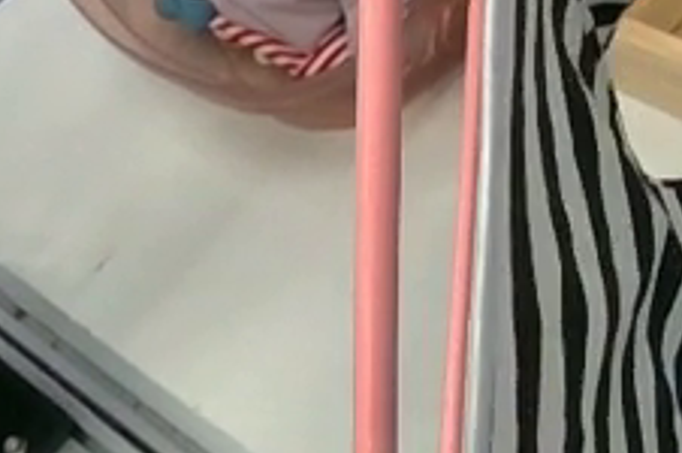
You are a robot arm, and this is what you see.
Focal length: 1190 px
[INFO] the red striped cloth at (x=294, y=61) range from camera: 77.0 cm
